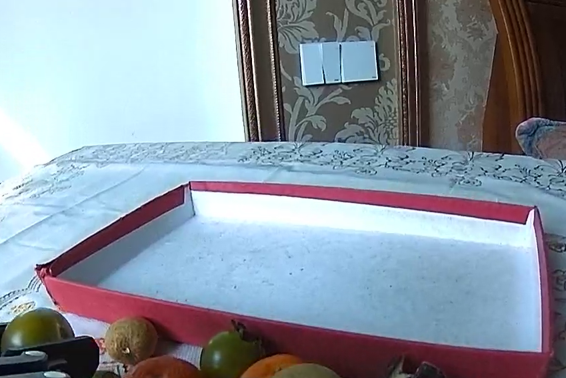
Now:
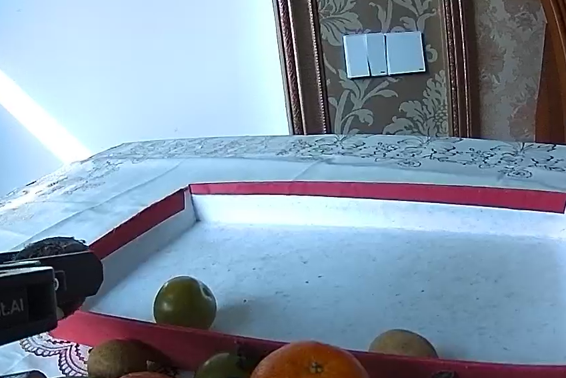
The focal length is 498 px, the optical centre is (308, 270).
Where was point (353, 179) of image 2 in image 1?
[314, 186]
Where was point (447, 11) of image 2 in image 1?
[400, 21]
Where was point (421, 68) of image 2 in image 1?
[373, 76]
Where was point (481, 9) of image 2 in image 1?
[434, 19]
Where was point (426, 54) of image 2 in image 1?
[379, 63]
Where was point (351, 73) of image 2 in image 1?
[305, 80]
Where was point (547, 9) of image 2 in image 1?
[498, 20]
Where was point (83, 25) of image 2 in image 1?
[47, 27]
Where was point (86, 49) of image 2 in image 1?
[48, 51]
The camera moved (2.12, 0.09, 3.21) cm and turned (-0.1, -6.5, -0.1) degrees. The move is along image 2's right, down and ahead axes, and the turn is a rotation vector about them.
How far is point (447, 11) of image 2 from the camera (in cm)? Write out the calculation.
In image 1: (400, 21)
Lens distortion: too large to triangulate
Depth by eye ≈ 94.1 cm
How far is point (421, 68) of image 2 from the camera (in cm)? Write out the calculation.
In image 1: (373, 76)
Lens distortion: too large to triangulate
Depth by eye ≈ 97.7 cm
